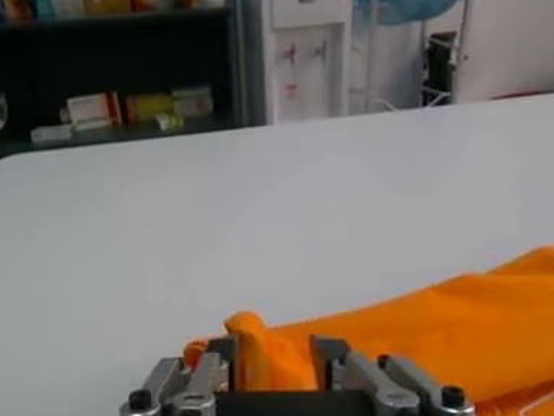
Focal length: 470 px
<question>Kindly provide the distance between the surface at 550,81 and the shirt located at 543,318.</question>
<answer>2.425 m</answer>
<question>By what amount is the surface at 394,97 deeper than the surface at 323,108?</question>
<answer>0.424 m</answer>
<question>Tell me whether the surface at 550,81 is closer to the camera than the shirt located at 543,318. Answer yes or no.</question>
<answer>no</answer>
<question>Looking at this photo, would you say the surface at 265,220 is nearer to the camera than the surface at 135,108? Answer yes or no.</question>
<answer>yes</answer>
<question>Please estimate how far the surface at 146,300 lies from the surface at 323,108.</question>
<answer>1.448 m</answer>
<question>Between the surface at 146,300 and the surface at 66,246, which is nearer the lens?</question>
<answer>the surface at 146,300</answer>
<question>how far is it the surface at 66,246 to the surface at 135,108</question>
<answer>1.474 m</answer>
<question>In the actual world, the surface at 265,220 is how far from the surface at 394,97?</question>
<answer>1.839 m</answer>
